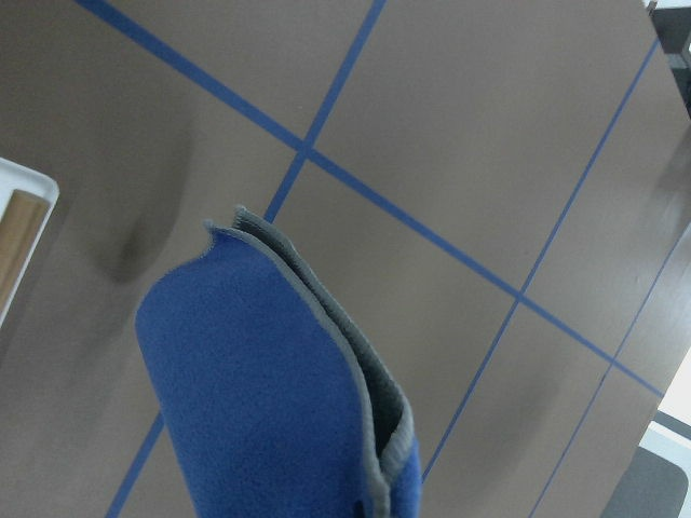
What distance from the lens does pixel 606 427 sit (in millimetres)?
1027

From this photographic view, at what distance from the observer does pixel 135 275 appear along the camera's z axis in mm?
353

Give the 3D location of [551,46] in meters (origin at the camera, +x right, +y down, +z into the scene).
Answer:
(0.221, -0.232, 0.540)

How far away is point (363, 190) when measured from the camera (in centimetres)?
45.0

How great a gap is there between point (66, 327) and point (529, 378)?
638 mm

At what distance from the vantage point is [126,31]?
11.92 inches

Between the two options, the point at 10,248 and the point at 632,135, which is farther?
the point at 632,135

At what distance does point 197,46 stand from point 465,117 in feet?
0.90

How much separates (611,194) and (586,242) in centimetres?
7.7

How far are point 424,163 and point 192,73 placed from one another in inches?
9.27

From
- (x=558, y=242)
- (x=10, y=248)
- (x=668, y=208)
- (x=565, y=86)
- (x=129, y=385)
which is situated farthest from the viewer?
(x=668, y=208)

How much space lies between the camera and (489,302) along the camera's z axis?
2.054ft

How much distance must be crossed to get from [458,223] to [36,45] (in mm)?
403

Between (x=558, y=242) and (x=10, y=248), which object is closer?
(x=10, y=248)

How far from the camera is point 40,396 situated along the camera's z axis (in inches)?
13.38

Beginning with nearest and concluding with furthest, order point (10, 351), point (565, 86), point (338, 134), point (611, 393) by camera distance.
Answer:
point (10, 351)
point (338, 134)
point (565, 86)
point (611, 393)

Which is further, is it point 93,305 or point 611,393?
point 611,393

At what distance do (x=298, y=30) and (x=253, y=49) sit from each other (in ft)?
0.13

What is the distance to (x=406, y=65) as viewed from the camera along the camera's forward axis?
17.10 inches

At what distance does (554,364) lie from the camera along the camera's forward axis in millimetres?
790

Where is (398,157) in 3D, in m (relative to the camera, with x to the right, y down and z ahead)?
(0.049, -0.097, 0.462)

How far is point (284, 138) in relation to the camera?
38.8cm

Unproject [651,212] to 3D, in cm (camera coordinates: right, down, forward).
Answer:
(50.3, -8.2, 82.5)
